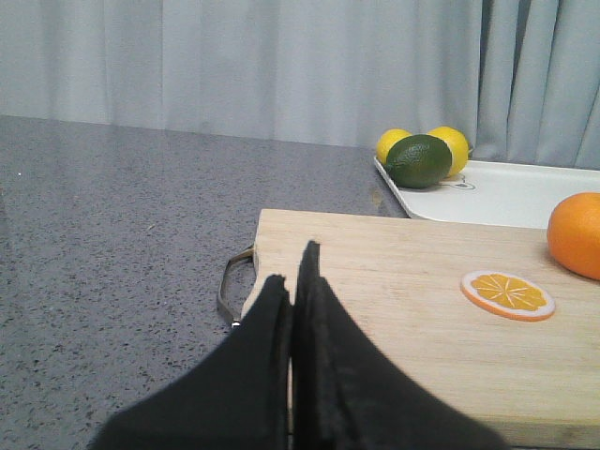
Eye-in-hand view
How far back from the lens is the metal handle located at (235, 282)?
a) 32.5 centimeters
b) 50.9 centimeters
a) 32.5 centimeters
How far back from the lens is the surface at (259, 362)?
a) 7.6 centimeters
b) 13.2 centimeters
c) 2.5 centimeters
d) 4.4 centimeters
a) 7.6 centimeters
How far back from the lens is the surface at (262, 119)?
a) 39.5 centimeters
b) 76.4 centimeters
b) 76.4 centimeters
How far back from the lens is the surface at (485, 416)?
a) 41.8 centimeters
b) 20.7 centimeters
b) 20.7 centimeters
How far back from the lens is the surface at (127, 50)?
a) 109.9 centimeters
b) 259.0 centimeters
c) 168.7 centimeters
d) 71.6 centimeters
d) 71.6 centimeters
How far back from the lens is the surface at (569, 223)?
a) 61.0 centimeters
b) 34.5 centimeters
b) 34.5 centimeters
